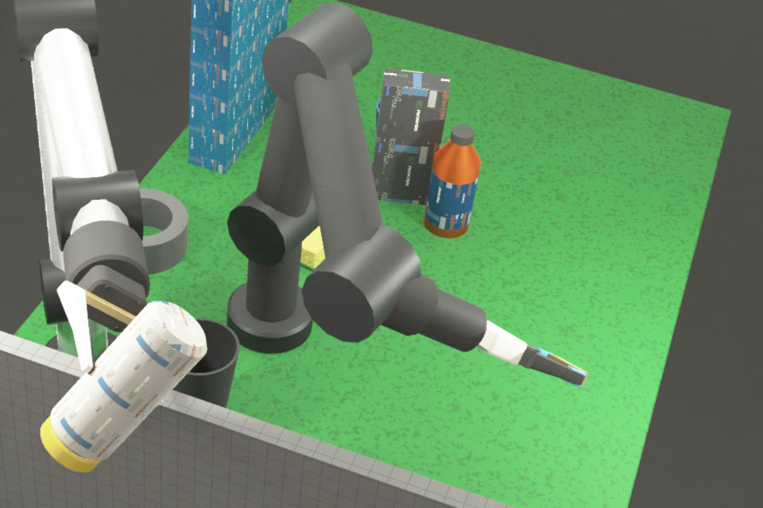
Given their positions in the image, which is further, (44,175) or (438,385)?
(438,385)

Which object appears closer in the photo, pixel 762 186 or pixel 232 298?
pixel 232 298

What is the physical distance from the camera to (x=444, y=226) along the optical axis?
1791mm

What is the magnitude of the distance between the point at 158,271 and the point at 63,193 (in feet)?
1.429

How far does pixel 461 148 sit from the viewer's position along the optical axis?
172.7cm

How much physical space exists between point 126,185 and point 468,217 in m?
0.633

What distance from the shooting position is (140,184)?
5.968ft

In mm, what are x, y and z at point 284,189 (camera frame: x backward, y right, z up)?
(-1456, -106, 71)

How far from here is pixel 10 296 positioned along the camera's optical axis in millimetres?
2718

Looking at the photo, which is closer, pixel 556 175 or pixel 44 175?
pixel 44 175

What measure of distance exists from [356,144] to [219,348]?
1.082 ft

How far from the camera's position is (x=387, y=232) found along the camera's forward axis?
4.136 ft

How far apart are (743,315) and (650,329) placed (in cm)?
129.0

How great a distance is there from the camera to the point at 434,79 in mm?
1745

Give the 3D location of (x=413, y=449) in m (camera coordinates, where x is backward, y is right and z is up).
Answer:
(-1.516, 0.037, -0.223)

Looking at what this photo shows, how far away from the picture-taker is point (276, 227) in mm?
1471

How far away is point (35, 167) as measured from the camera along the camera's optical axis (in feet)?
9.972
